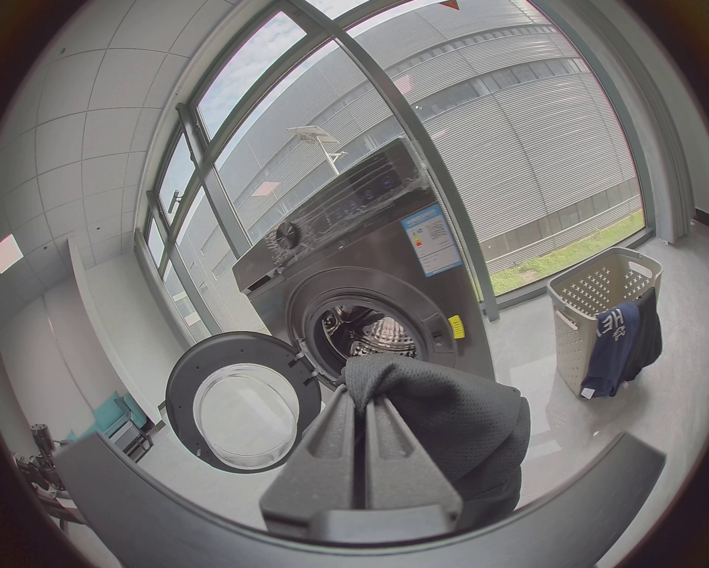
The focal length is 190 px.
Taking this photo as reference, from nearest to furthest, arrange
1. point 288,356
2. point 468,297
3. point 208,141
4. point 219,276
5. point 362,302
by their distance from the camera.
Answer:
1. point 468,297
2. point 362,302
3. point 288,356
4. point 208,141
5. point 219,276

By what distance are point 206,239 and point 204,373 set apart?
1887 millimetres

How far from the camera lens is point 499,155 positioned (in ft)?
2.303

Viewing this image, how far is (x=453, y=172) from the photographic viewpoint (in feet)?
2.703

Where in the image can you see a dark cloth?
(651, 332)

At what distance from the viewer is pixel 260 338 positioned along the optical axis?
0.479 metres

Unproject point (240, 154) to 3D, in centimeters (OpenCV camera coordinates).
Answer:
(-92.7, -103.2, 122.0)

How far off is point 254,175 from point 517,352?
6.344ft

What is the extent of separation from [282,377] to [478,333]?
503 mm

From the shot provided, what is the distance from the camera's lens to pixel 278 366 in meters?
0.490

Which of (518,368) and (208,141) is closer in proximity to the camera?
(518,368)

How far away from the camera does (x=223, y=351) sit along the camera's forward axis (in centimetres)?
41.9

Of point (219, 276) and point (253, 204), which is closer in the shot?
point (253, 204)

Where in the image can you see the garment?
[450,422]

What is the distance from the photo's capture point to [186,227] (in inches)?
70.94

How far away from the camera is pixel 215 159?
129.9cm

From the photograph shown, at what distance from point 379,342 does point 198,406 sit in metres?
0.642

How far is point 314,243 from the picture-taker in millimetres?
378

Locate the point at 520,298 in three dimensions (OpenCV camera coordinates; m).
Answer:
(0.928, 0.089, 0.868)
